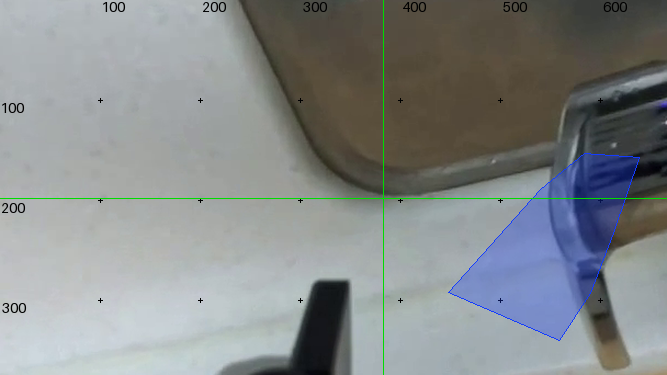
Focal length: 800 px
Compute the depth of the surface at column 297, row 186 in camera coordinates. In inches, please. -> 12.5
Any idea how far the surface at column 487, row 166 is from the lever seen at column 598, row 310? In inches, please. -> 3.8
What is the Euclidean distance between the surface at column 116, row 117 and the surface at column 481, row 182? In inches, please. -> 5.5
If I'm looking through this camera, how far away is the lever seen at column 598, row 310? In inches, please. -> 9.0
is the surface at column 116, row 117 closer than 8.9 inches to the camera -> No.
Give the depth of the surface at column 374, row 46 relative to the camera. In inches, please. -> 11.4
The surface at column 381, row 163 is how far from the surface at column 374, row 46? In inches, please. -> 2.0
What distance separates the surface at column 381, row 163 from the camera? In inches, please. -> 12.5
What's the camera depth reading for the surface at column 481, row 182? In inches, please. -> 12.5
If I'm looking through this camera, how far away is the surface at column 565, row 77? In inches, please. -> 11.5
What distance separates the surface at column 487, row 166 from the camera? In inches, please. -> 12.3
